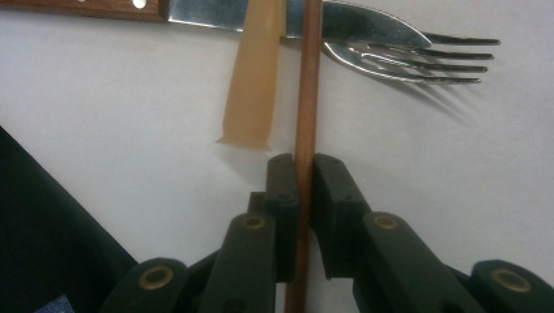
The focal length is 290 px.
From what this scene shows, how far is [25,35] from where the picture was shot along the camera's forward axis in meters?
0.132

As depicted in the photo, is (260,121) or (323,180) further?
(260,121)

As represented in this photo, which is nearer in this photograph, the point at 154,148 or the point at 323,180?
the point at 323,180

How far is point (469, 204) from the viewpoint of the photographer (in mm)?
106

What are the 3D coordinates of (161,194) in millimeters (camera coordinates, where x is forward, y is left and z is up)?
(117, 47, -16)

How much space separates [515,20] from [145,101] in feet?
0.511

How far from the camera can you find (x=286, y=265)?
0.240 feet

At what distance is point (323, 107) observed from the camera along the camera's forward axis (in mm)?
116

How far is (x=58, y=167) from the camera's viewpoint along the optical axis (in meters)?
0.122

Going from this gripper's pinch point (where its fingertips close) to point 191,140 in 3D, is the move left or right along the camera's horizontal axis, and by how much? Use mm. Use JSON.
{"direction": "left", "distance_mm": 44}

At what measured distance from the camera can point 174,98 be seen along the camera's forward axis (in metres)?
0.122

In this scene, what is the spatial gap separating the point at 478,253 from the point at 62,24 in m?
0.201

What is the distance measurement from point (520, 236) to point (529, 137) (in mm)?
37

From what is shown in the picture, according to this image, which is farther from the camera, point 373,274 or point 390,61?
point 390,61

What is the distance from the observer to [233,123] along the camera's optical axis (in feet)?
0.341

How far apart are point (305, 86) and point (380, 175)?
0.047 metres

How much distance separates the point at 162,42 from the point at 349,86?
0.084m

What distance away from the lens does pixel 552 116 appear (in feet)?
0.351

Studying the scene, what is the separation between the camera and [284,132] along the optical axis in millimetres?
116

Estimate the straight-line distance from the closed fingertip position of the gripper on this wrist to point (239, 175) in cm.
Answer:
2.4

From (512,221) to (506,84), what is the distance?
53 mm

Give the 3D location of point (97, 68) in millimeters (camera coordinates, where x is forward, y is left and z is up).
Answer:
(126, 80, 40)

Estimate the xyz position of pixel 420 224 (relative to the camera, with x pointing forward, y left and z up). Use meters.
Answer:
(0.106, -0.054, -0.026)

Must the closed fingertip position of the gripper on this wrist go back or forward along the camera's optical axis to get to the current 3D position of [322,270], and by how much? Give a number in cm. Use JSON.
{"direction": "back", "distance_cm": 1.8}

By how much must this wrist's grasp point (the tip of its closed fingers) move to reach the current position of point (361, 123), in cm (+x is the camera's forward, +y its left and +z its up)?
(0.1, -2.5, 2.0)
